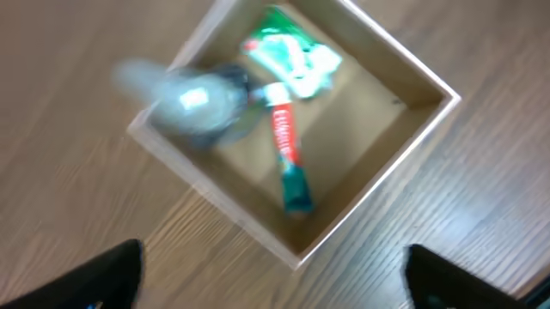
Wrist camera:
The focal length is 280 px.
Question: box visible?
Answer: Yes.

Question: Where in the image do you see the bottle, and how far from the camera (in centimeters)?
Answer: <198, 103>, 16.7 cm

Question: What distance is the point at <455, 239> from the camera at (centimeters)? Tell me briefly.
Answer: Maybe 31.7 cm.

